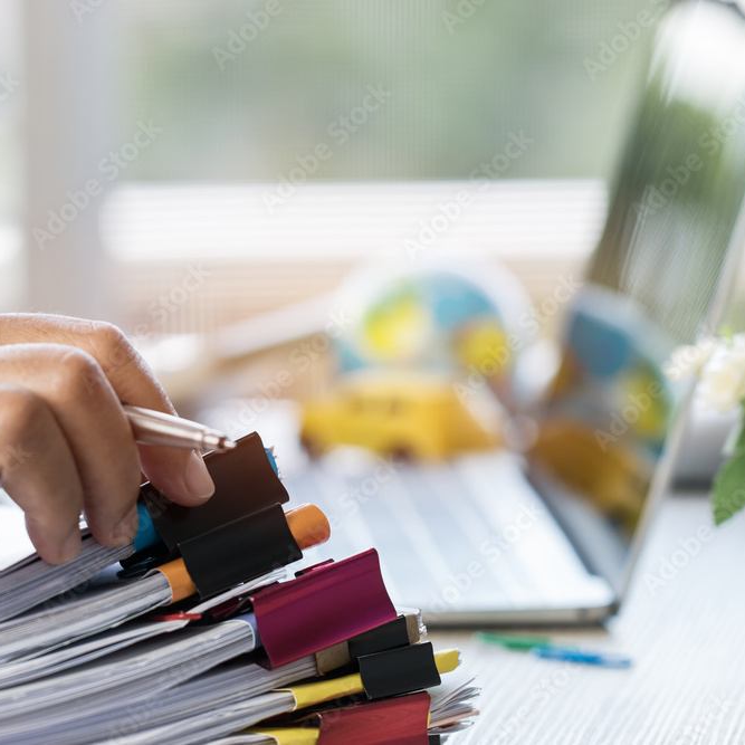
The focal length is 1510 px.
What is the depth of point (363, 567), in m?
0.47
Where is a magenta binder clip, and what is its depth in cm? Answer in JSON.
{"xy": [322, 607], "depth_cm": 46.1}
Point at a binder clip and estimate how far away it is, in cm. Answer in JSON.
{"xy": [221, 524], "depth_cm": 45.8}
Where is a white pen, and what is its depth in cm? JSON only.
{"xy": [174, 431], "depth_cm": 42.5}
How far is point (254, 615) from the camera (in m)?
0.46
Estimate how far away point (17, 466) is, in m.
0.42
